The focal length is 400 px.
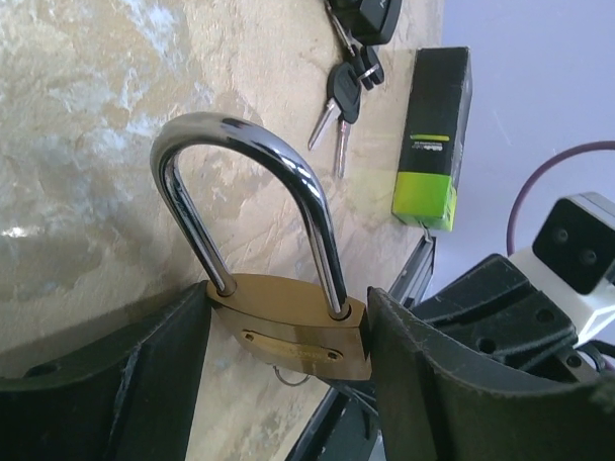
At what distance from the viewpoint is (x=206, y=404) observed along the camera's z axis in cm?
16.5

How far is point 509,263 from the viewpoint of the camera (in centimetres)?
21.0

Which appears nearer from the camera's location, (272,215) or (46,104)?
(46,104)

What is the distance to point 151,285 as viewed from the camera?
0.13m

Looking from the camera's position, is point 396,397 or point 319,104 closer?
point 396,397

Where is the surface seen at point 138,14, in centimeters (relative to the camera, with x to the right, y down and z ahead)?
(-4.8, -6.1, 11.2)

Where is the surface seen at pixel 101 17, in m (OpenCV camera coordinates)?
(-0.054, -0.055, 0.102)

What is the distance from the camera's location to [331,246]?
0.10 meters

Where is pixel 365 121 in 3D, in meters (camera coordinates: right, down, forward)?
(0.045, -0.083, 0.302)

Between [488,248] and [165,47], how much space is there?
25.83 inches

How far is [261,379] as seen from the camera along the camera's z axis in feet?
0.68

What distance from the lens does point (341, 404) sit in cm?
33.6

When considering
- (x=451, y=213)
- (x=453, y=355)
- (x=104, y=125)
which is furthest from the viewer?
(x=451, y=213)

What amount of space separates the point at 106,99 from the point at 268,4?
95mm

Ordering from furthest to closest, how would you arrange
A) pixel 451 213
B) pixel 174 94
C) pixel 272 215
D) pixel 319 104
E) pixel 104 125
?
pixel 451 213 > pixel 319 104 > pixel 272 215 > pixel 174 94 > pixel 104 125

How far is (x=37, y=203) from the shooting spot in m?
0.09

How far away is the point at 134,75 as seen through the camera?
113 millimetres

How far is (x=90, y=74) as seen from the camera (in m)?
0.10

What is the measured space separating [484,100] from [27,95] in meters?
0.63

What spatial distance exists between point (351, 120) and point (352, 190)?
0.06m

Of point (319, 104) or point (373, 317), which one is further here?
point (319, 104)

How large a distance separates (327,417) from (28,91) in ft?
1.00

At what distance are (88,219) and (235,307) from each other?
0.171 ft
